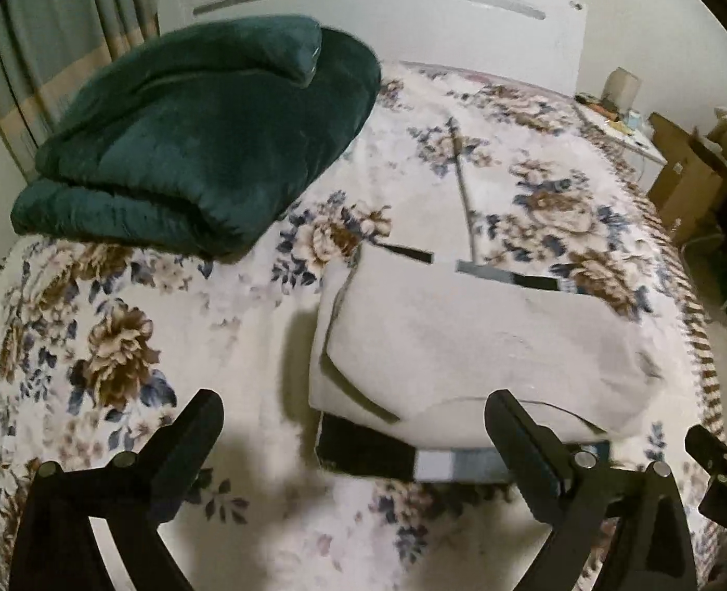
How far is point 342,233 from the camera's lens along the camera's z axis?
1.564ft

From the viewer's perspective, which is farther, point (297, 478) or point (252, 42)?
point (252, 42)

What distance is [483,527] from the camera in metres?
0.262

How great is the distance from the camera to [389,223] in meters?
0.491

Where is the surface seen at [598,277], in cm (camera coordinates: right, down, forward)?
(40.3, -3.2, 43.8)

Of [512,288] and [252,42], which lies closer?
[512,288]

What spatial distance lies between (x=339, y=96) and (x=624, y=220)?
0.694m

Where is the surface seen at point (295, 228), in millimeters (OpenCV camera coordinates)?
(-105, -103, 478)

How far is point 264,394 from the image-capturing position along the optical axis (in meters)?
0.341

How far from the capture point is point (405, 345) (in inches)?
8.73

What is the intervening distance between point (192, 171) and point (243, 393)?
0.293 metres

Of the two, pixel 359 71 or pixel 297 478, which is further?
pixel 359 71

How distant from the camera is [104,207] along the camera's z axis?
41.8 centimetres

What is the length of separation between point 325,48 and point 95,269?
2.451 ft

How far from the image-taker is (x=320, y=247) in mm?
458

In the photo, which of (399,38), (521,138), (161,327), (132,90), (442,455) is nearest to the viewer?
(442,455)

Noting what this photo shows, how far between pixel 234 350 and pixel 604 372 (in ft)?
1.328

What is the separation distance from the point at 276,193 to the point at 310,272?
0.126 meters

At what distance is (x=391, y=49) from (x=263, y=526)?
143.1 centimetres

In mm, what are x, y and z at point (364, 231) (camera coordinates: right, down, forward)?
(1, -98, 481)

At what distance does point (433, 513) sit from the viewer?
276mm

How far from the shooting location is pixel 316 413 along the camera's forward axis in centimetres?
33.3

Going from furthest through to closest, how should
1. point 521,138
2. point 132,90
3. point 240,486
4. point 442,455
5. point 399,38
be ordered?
point 399,38 > point 521,138 > point 132,90 > point 240,486 > point 442,455
